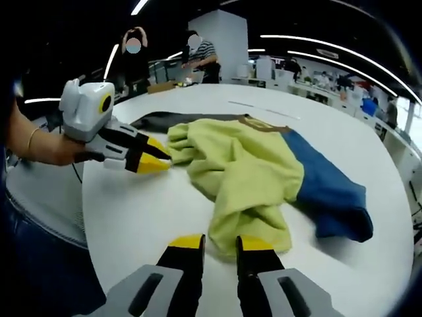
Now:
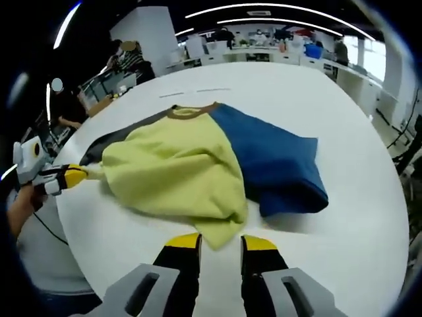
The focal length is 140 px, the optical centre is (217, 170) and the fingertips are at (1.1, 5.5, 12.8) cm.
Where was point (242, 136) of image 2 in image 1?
[309, 163]
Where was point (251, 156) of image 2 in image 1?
[318, 181]
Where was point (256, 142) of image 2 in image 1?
[320, 172]
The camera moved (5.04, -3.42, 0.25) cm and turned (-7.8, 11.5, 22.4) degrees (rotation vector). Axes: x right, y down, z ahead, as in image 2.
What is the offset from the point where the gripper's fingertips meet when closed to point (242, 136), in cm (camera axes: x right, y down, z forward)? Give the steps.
Same point in image 1: (309, 163)
Lens distortion: too large to triangulate
Depth by eye ~ 20.4 cm
Right of the camera ~ 3.8 cm
Down from the camera ~ -5.1 cm
From the fingertips = (right, down, depth) - fingertips = (3.8, -5.1, 20.4) - (1.1, 5.5, 12.8) = (2.7, -10.6, 7.6) cm
Between the fingers? no
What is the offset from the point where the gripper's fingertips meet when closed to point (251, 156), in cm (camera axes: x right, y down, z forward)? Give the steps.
Same point in image 1: (318, 181)
Lens distortion: too large to triangulate
Depth by eye ~ 17.1 cm
Right of the camera = (x - centre x) * depth / focal length = (251 - 217) * 17.1 / 140 = 4.2 cm
Down from the camera = (y - centre y) * depth / focal length = (156 - 170) * 17.1 / 140 = -1.7 cm
From the fingertips = (right, down, depth) - fingertips = (4.2, -1.7, 17.1) - (1.1, 5.5, 12.8) = (3.1, -7.2, 4.3) cm
Between the fingers? no
